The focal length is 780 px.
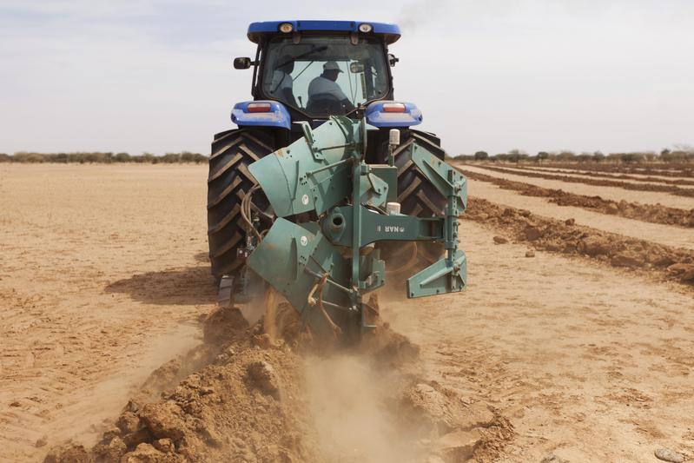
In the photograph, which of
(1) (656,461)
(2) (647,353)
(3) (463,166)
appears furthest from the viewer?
(3) (463,166)

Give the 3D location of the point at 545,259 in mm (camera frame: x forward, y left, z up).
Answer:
(9820, -2487, -349)

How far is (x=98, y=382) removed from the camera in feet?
16.1

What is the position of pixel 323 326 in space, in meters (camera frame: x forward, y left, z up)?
(4.57, 0.14, -0.55)

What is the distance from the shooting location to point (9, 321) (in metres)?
6.56

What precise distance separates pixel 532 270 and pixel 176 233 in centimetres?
616

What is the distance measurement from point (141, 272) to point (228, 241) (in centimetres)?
279

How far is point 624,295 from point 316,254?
13.7ft

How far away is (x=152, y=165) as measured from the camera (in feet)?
202

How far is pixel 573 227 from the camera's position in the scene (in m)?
12.8

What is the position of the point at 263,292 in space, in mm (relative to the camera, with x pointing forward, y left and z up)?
(5246, 559, -408)

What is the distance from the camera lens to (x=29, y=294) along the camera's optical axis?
25.1ft

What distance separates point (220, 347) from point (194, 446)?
125cm

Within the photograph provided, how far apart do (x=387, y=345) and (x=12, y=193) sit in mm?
19323

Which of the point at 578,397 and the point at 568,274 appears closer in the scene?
the point at 578,397

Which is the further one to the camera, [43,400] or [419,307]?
[419,307]

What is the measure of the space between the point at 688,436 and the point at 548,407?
2.42 ft

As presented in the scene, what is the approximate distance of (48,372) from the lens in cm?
513

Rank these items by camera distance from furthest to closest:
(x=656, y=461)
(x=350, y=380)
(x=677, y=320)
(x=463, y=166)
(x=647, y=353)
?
(x=463, y=166), (x=677, y=320), (x=647, y=353), (x=350, y=380), (x=656, y=461)

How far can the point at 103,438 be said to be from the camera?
370 centimetres

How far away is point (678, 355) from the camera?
5.46 meters

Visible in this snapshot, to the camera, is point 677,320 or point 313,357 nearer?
point 313,357

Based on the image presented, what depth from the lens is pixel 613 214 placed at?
16.3 m
